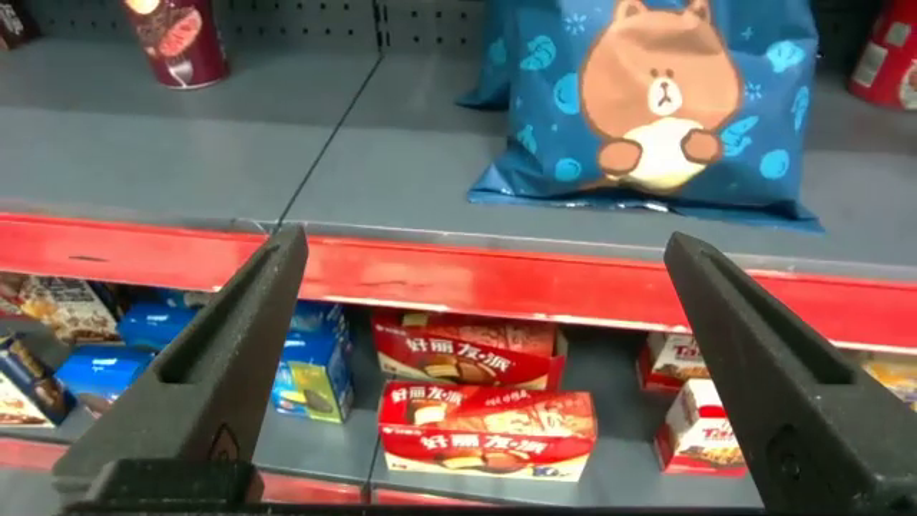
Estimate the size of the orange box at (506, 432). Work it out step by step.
Actual span ≈ 24.3 cm
Edge pixels: (380, 424), (595, 438)
Span in the image = sqrt((595 - 380)^2 + (438 - 424)^2) = 215 px
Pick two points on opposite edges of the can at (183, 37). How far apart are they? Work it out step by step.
Actual span ≈ 6.4 cm
Edge pixels: (144, 48), (217, 29)
Span in the image = sqrt((217 - 144)^2 + (48 - 29)^2) = 75 px
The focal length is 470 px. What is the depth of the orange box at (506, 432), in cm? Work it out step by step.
Depth = focal length * actual span / span in the image = 470 * 24.3 / 215 = 53.1 cm
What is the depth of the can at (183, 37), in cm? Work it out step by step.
Depth = focal length * actual span / span in the image = 470 * 6.4 / 75 = 40.1 cm
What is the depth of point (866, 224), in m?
0.29
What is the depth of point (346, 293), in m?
0.31
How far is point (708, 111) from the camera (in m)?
0.26
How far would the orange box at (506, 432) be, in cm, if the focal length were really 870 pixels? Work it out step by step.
Depth = focal length * actual span / span in the image = 870 * 24.3 / 215 = 98.3 cm
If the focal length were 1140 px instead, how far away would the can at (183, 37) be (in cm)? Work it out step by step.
Depth = focal length * actual span / span in the image = 1140 * 6.4 / 75 = 97.3 cm
